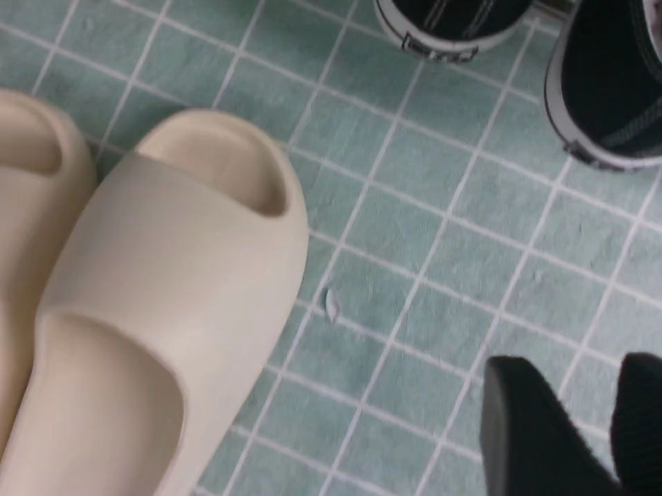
1. Now determine: the spot at pixel (620,156) or the spot at pixel (23,32), which is farther from the camera?
The spot at pixel (23,32)
2. Which sits closer to the camera, the spot at pixel (111,195) or the spot at pixel (418,379), in this frame?
The spot at pixel (111,195)
3. What distance is the spot at pixel (97,205) from the camera at? (in centimeters)
29.2 centimeters
4. Could you work out the distance between the spot at pixel (111,195) and the spot at pixel (23,32)? (in centimeters)
13.3 centimeters
5. Measure how far the spot at pixel (124,138) and the spot at pixel (620,156) are from each other. (in centimeters)
25.0 centimeters
6. Checking: how far is the spot at pixel (361,120) from my camera right now? (in centimeters)
35.1 centimeters
7. In this picture, how far from the camera is the spot at pixel (124,138)? (in centimeters)
34.8 centimeters
8. What's the as-the-crow-flies distance from the spot at pixel (418,379) to the spot at pixel (361,120)? (in centimeters)
14.8 centimeters
